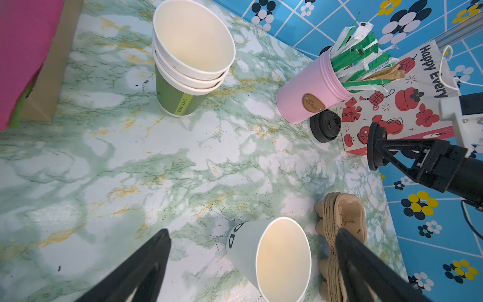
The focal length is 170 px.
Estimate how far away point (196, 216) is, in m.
0.27
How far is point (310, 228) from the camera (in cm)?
38.7
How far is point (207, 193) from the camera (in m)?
0.28
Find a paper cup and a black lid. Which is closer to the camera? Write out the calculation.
Paper cup: pixel (267, 246), depth ≈ 29.0 cm
Black lid: pixel (326, 121), depth ≈ 46.9 cm
Comparison: 29.0 < 46.9
Closer: paper cup
